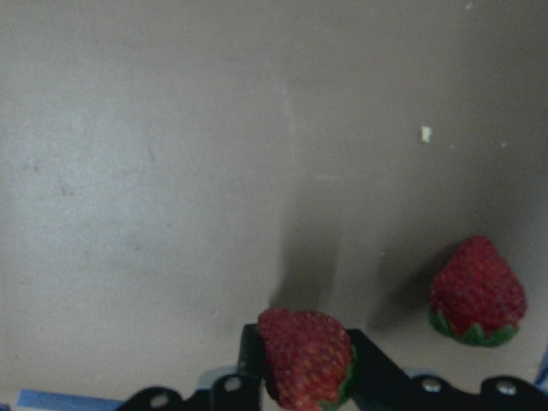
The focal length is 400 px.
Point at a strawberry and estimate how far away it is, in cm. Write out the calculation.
Pixel: (478, 304)
Edge pixels: (451, 336), (507, 264)
Apparent size = √((507 - 451)² + (336 - 264)²) = 91 px
Physical size ≈ 3.3 cm
Depth = focal length · physical size / apparent size = 400 · 3.3 / 91 = 14.5 cm
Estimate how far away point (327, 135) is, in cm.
14.1
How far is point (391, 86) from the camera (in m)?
0.14
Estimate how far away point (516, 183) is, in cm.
14.5
